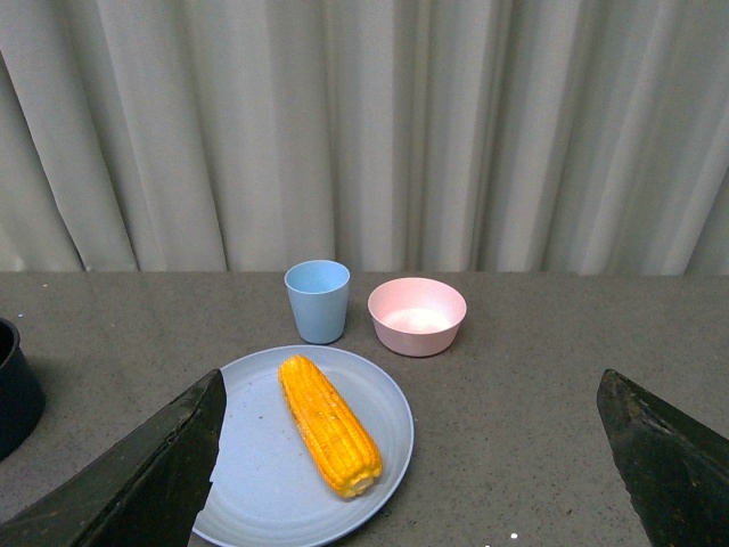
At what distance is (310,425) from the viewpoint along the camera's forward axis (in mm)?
394

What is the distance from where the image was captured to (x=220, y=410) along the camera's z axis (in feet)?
0.316

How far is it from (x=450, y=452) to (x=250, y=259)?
0.444 metres

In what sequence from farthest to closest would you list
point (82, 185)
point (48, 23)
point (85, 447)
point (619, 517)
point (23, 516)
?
1. point (82, 185)
2. point (48, 23)
3. point (85, 447)
4. point (619, 517)
5. point (23, 516)

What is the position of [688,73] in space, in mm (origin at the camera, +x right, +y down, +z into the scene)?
(417, -265, 580)

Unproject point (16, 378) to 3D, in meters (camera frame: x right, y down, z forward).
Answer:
(-0.333, 0.096, 0.430)

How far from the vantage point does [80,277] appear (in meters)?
0.711

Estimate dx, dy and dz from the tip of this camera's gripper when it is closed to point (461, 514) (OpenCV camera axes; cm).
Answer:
(7.1, 16.9, 26.6)

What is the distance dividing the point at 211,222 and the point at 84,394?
295 millimetres

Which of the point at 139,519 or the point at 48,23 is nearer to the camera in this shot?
the point at 139,519

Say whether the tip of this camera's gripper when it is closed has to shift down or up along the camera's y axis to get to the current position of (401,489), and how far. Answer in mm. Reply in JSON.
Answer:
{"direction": "down", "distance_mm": 158}

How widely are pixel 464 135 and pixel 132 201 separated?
1.617 ft

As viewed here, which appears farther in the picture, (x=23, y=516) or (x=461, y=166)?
(x=461, y=166)

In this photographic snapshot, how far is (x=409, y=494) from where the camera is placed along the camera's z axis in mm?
383

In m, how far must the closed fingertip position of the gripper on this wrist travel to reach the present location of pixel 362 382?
0.392

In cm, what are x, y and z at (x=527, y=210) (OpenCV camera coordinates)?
(24.2, -10.2, 67.3)

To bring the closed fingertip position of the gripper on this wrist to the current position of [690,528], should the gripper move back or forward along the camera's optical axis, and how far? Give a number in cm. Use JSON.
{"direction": "back", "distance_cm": 2.6}

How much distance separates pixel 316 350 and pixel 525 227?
38.2cm

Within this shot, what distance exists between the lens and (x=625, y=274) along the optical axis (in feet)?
2.368

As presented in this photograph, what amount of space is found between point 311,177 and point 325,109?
9.3 centimetres

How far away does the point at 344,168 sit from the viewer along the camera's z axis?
2.169 ft

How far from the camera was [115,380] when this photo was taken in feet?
1.677

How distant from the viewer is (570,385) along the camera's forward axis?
49.5 cm

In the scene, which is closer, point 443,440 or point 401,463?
point 401,463

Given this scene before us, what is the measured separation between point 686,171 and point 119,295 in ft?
2.743

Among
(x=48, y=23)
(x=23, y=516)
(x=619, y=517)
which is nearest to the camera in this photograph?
(x=23, y=516)

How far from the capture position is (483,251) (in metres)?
0.737
